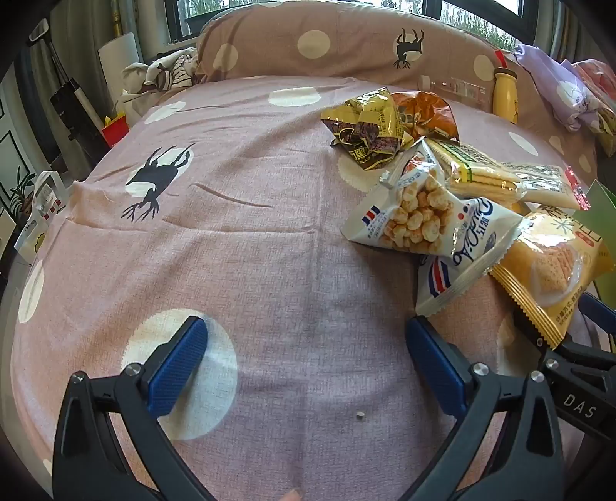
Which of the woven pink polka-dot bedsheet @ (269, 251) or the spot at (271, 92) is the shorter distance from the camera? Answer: woven pink polka-dot bedsheet @ (269, 251)
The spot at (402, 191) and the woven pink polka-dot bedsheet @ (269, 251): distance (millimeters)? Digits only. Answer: 81
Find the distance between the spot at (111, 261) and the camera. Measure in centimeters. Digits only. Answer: 12.5
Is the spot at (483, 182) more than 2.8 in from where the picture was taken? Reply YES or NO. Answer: YES
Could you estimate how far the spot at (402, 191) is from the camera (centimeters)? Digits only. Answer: 10.9
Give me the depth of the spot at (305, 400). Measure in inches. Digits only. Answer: 3.5
